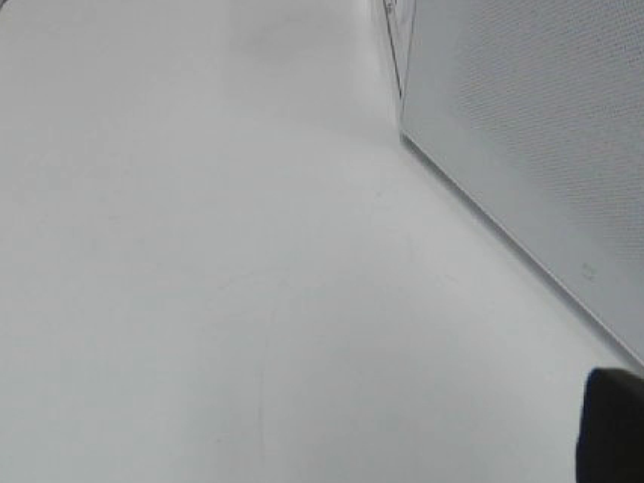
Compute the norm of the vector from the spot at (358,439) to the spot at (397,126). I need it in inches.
9.9 inches

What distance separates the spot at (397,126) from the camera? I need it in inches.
21.6 inches

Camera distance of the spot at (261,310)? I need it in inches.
17.2 inches

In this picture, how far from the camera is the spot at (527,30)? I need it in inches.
15.1 inches

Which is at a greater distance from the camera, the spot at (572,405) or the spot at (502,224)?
the spot at (502,224)

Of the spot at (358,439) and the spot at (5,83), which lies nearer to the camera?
the spot at (358,439)

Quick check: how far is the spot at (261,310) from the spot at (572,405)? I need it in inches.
6.9 inches

